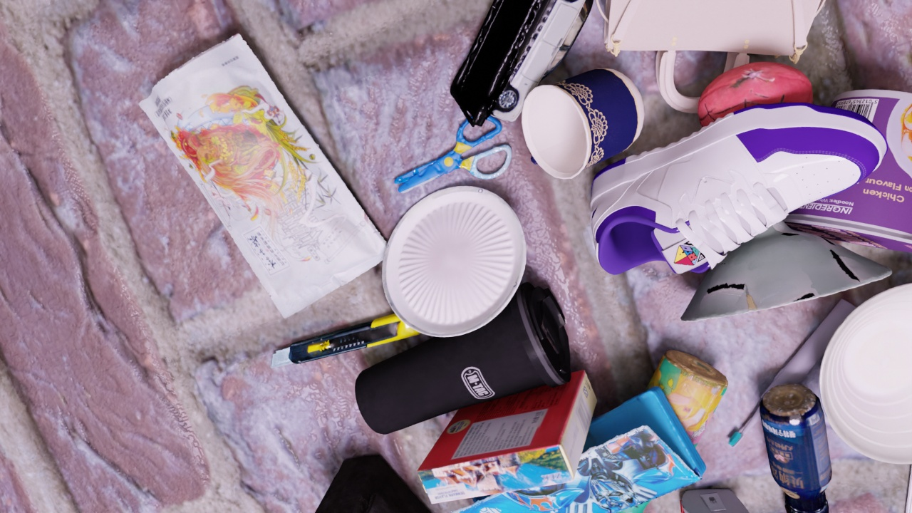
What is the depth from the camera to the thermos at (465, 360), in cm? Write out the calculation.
Edges: (355, 387), (565, 327)
True size across the view ≈ 22.3 cm
Apparent size = sqrt((565 - 355)^2 + (387 - 327)^2) = 218 px
Focal length ≈ 650 px
Distance from the camera = focal length * true size / apparent size = 650 * 22.3 / 218 = 66.5 cm
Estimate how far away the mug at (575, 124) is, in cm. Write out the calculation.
Edges: (524, 139), (643, 102)
True size across the view ≈ 11.6 cm
Apparent size = sqrt((643 - 524)^2 + (139 - 102)^2) = 125 px
Distance from the camera = focal length * true size / apparent size = 650 * 11.6 / 125 = 60.3 cm
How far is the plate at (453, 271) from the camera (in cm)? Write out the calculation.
Edges: (453, 186), (453, 337)
True size across the view ≈ 14.9 cm
Apparent size = 337 - 186 = 151 px
Distance from the camera = focal length * true size / apparent size = 650 * 14.9 / 151 = 64.1 cm
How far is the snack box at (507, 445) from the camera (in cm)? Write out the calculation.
Edges: (417, 470), (593, 413)
True size across the view ≈ 17.9 cm
Apparent size = sqrt((593 - 417)^2 + (470 - 413)^2) = 185 px
Distance from the camera = focal length * true size / apparent size = 650 * 17.9 / 185 = 62.9 cm
